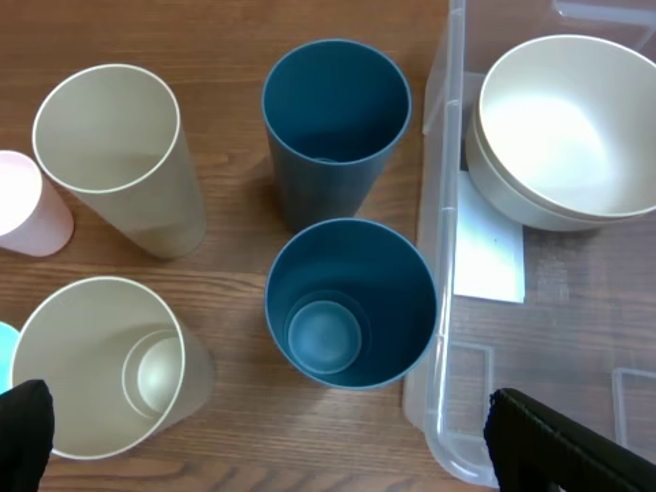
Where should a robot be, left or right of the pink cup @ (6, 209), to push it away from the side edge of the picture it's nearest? left
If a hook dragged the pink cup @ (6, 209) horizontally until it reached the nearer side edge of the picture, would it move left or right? left
